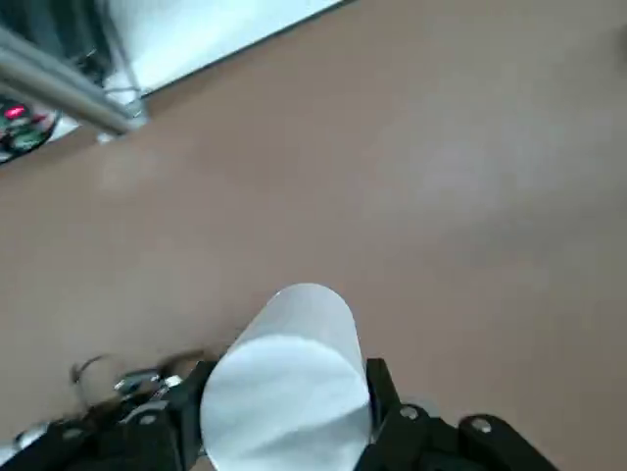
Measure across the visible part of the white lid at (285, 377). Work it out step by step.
Physical size ≈ 4.9 cm
Edge pixels: (210, 377), (365, 377)
Size in the image = 365 − 210 = 155 px
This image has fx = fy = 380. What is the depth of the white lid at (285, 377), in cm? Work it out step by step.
Depth = focal length × physical size ÷ size in the image = 380 × 4.9 ÷ 155 = 12.0 cm
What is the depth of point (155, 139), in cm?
53.7
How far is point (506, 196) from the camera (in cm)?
49.1
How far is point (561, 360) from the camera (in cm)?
48.2
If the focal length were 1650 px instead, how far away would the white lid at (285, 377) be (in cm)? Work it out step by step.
Depth = focal length × physical size ÷ size in the image = 1650 × 4.9 ÷ 155 = 52.2 cm
